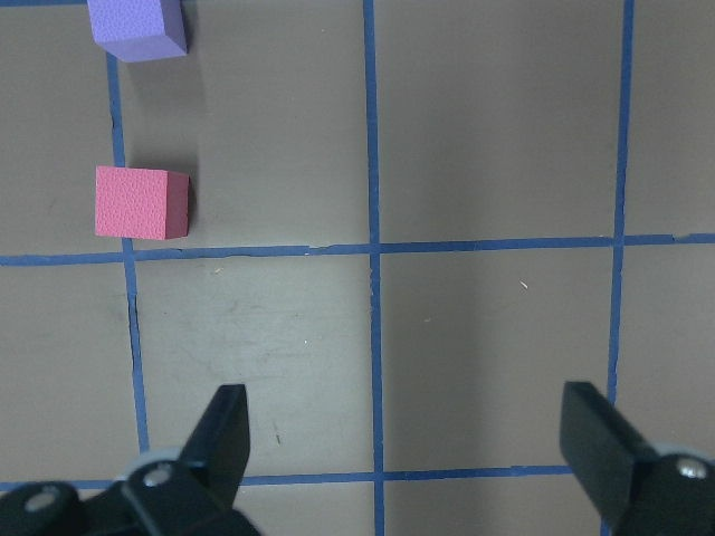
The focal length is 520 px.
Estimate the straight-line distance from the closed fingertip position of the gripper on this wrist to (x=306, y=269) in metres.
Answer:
0.36

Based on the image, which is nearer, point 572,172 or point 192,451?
point 192,451

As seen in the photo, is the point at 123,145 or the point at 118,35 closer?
the point at 118,35

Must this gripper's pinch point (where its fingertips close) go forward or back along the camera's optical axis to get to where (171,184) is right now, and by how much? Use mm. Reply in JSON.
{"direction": "forward", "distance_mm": 297}

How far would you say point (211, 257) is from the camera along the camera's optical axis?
1.674 feet

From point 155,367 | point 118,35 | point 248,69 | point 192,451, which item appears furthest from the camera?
point 155,367

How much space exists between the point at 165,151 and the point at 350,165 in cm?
17.6

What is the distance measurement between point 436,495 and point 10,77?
0.59 m

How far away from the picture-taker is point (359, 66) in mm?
489

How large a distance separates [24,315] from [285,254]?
26.7cm

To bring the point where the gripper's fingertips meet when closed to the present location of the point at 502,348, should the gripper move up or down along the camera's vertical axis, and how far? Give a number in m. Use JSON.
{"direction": "down", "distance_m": 0.045}

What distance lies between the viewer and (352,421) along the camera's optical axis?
53.6cm

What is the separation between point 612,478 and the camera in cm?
11.3

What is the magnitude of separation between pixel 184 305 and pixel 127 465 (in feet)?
0.59

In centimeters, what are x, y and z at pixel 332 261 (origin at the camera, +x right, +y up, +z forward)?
(-3.4, 0.5, 51.3)

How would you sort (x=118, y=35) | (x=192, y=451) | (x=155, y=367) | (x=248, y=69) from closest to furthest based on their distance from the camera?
(x=192, y=451)
(x=118, y=35)
(x=248, y=69)
(x=155, y=367)

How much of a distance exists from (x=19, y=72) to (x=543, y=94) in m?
0.49

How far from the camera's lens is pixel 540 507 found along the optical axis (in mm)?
553

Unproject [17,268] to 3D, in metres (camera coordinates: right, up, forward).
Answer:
(-0.341, -0.002, 0.508)

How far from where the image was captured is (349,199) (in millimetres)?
505

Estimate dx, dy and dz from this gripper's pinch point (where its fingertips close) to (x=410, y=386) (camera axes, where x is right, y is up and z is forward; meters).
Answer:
(0.033, -0.084, 0.373)

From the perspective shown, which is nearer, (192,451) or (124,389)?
(192,451)

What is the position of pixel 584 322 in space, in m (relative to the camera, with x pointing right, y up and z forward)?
(0.220, -0.056, 0.527)

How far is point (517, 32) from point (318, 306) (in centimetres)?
32.2

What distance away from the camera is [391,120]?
19.52 inches

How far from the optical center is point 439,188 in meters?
0.51

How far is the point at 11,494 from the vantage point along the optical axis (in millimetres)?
94
